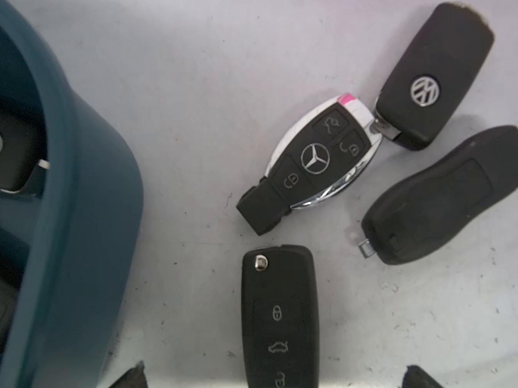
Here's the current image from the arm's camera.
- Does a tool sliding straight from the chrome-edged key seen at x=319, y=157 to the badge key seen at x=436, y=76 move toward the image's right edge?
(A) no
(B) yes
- B
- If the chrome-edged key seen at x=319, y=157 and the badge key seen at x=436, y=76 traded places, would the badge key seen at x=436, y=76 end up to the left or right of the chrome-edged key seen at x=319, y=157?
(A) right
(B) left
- B
